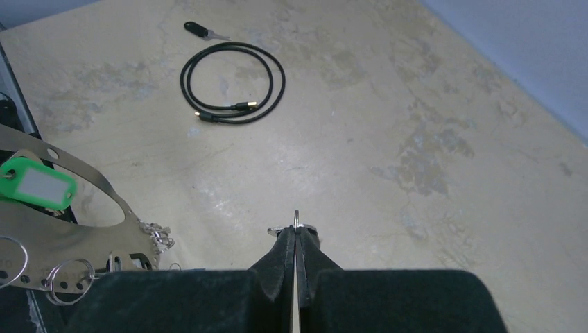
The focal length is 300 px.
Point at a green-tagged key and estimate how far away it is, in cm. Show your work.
Location: (33, 184)
Endpoints: (32, 203), (42, 163)
Apparent size = √((42 - 32)² + (203 - 163)²) = 41 px
Actual size ≈ 2.2 cm
Depth = focal length × actual size / apparent size = 300 × 2.2 / 41 = 16.1 cm
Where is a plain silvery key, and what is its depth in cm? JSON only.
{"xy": [193, 27], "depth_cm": 52.3}
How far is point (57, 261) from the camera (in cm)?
15.8
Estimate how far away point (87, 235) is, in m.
0.184
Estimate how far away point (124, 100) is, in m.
0.454
